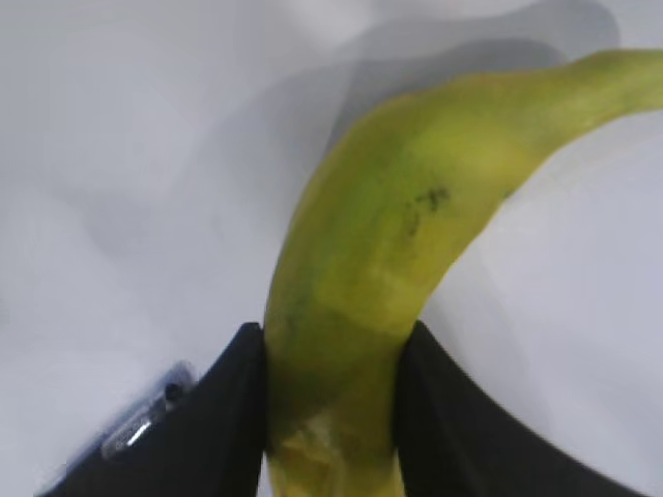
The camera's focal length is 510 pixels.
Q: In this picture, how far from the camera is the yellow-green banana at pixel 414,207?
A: 89mm from the camera.
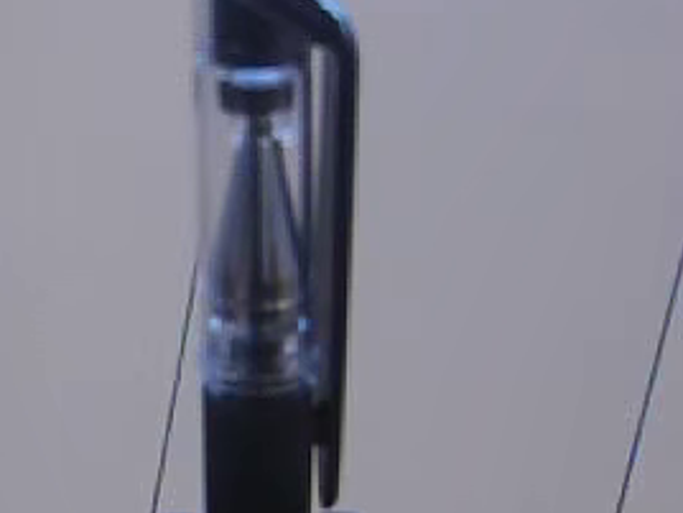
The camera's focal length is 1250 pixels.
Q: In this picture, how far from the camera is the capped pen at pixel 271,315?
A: 104mm from the camera.
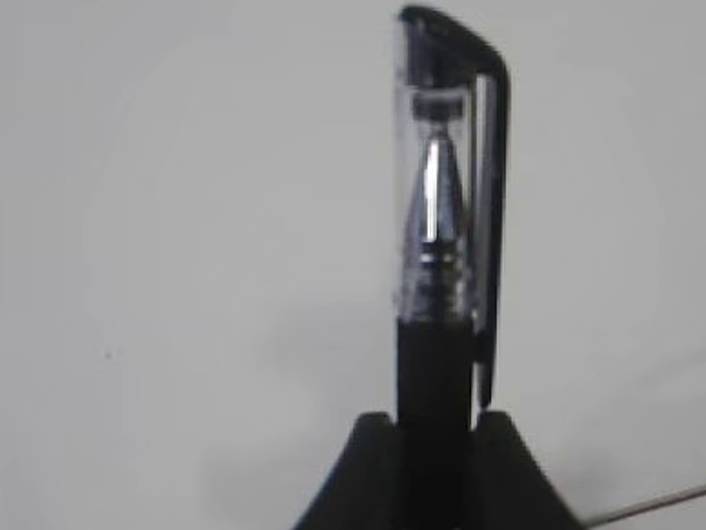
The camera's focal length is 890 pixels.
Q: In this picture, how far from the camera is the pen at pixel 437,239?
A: 101mm from the camera.
